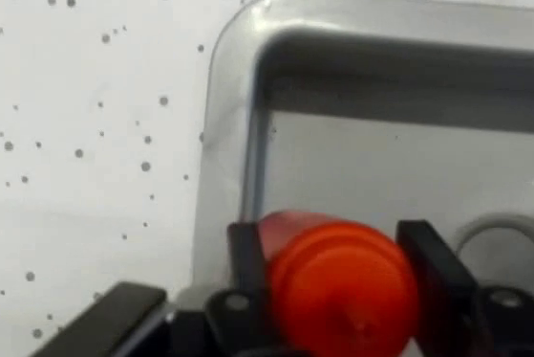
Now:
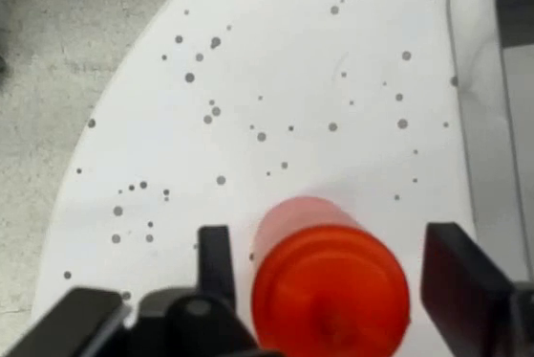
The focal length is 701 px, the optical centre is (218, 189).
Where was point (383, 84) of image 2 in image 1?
[135, 123]
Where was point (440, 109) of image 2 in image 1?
[184, 161]
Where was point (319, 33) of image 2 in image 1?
[85, 58]
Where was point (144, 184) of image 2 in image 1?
out of view
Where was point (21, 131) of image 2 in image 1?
out of view
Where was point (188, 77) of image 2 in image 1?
out of view
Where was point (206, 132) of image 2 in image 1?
out of view
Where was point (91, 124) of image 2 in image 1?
out of view
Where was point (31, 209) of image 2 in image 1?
out of view
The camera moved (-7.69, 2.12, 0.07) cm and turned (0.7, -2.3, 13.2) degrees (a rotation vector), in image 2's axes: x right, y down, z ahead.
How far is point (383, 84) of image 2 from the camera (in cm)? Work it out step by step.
Same point in image 1: (135, 123)
Lens distortion: small
Without the rotation = (135, 123) rotated by (-0.7, 2.3, -13.2) degrees = (151, 149)
Shift in x = 151 − 383 = -232 px
Pixels from centre = 151 − 218 = -67 px
Depth = (focal length × move right − pixels from centre × move ahead) / shift = (701 × (-7.69) − (-67) × 0.07) / (-232) = (-5390.69 − (-4.69)) / (-232) = -5386 / (-232) = 23.2 cm
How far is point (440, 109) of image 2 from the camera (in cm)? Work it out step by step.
Same point in image 1: (184, 161)
Lens distortion: small
Without the rotation = (184, 161) rotated by (-0.7, 2.3, -13.2) degrees = (207, 175)
Shift in x = 207 − 440 = -233 px
Pixels from centre = 207 − 218 = -11 px
Depth = (focal length × move right − pixels from centre × move ahead) / shift = (701 × (-7.69) − (-11) × 0.07) / (-233) = (-5390.69 − (-0.77)) / (-233) = -5389.92 / (-233) = 23.1 cm
